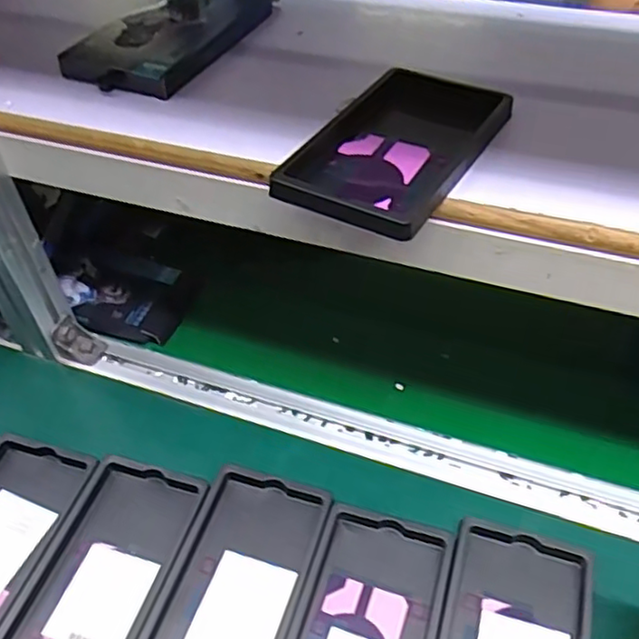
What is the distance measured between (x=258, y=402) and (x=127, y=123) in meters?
0.252

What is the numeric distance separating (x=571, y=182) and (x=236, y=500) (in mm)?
328

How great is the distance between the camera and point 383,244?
0.420 m

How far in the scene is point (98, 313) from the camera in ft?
2.042

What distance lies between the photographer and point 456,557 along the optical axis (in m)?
0.452

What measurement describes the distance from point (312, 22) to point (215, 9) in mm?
82

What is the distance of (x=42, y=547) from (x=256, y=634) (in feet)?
0.572

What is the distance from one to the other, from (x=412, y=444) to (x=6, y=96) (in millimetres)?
418

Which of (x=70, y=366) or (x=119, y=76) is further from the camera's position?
(x=70, y=366)

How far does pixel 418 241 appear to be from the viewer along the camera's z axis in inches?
16.50

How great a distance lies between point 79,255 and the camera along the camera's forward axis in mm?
661

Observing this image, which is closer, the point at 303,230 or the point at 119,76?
the point at 303,230

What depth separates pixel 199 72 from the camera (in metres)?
0.505

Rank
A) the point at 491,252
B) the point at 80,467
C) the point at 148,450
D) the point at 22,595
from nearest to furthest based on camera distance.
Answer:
the point at 491,252 < the point at 22,595 < the point at 80,467 < the point at 148,450

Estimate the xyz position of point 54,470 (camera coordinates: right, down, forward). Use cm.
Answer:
(-21.1, 12.0, 51.3)

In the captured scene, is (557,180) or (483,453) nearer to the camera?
(557,180)

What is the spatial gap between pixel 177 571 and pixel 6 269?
27.8 centimetres

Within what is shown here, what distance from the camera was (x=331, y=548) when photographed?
0.468 m

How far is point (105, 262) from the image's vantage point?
26.42 inches

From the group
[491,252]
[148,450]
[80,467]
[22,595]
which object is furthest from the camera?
[148,450]

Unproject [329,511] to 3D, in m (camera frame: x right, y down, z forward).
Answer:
(0.007, 0.143, 0.481)

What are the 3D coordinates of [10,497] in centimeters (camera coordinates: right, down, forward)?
(-24.3, 14.0, 50.6)

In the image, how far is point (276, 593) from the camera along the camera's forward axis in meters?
0.446
